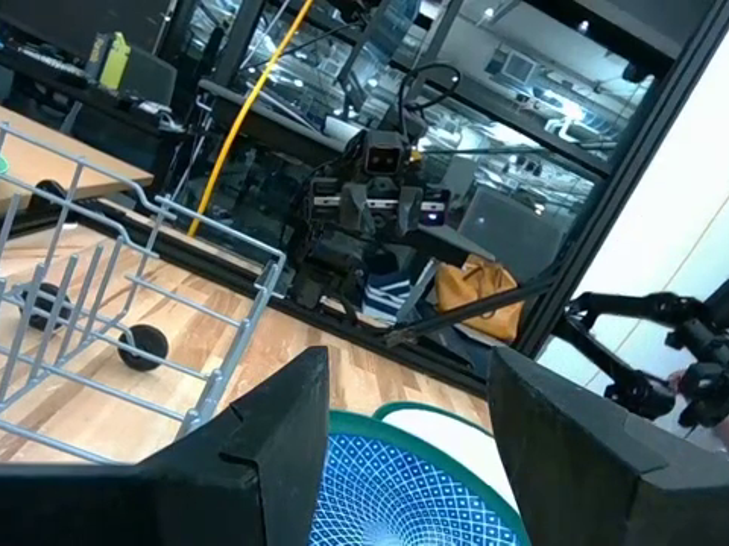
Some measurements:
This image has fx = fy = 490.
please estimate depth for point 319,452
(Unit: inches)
3.4 inches
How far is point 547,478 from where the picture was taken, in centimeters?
7.7 centimeters
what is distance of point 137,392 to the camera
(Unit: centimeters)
37.4 centimeters
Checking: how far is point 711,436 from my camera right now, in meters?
0.877 meters
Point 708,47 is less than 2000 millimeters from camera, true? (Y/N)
Y
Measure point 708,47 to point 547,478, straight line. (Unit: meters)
0.839 meters
